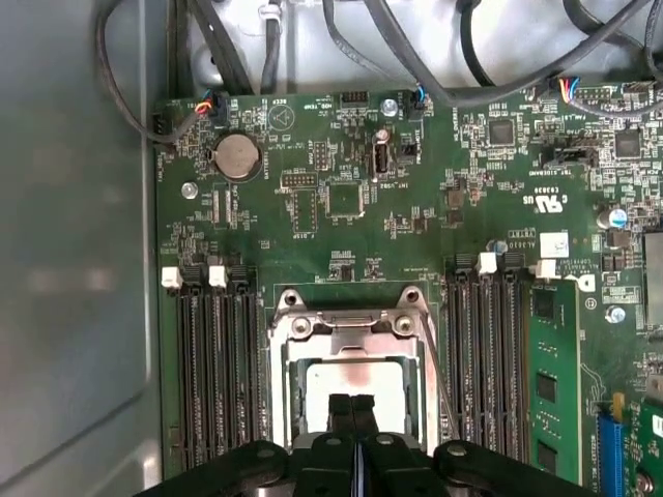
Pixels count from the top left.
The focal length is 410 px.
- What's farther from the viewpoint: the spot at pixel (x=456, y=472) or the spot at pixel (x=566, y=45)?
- the spot at pixel (x=566, y=45)
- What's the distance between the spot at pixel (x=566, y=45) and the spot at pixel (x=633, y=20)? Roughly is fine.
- 1 in
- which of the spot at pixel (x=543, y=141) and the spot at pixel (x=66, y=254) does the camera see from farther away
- the spot at pixel (x=543, y=141)
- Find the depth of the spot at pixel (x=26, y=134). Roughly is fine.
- 5 in
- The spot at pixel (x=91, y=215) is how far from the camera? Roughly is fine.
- 6 in
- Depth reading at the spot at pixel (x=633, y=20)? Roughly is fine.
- 7 in
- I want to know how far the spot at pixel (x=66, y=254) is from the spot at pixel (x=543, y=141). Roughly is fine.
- 8 in
